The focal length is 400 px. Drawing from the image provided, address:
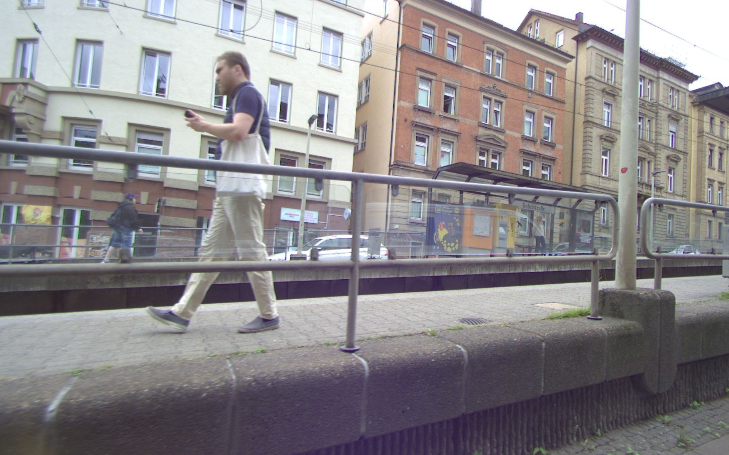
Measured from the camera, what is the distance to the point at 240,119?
7.70 feet

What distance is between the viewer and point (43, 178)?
17.7 metres

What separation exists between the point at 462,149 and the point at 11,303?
75.5ft

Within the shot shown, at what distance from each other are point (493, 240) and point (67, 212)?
14261mm

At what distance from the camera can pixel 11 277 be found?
24.7 ft

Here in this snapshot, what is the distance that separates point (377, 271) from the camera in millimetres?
10777

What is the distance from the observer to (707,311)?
3221mm

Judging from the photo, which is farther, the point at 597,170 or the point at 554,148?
the point at 597,170

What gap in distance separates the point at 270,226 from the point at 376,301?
791cm

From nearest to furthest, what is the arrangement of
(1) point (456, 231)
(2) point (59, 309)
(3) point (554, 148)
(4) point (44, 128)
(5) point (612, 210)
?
(5) point (612, 210) → (2) point (59, 309) → (1) point (456, 231) → (4) point (44, 128) → (3) point (554, 148)

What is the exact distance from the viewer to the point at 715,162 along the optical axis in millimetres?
40421

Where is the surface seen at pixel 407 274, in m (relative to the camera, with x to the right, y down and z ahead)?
(1.31, 1.38, 12.03)

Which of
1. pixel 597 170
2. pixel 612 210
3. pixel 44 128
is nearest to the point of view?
pixel 612 210

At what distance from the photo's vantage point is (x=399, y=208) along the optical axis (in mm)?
23637

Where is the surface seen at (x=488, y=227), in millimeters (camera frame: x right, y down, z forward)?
(4576, 2, 14434)

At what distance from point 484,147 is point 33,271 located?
81.2ft

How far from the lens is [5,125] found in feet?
60.3

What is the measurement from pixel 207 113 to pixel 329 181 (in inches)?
765

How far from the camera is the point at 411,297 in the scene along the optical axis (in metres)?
10.5

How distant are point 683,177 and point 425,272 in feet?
138

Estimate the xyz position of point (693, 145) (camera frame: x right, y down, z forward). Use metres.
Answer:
(33.12, -8.01, 38.99)

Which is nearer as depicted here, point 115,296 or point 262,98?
point 262,98
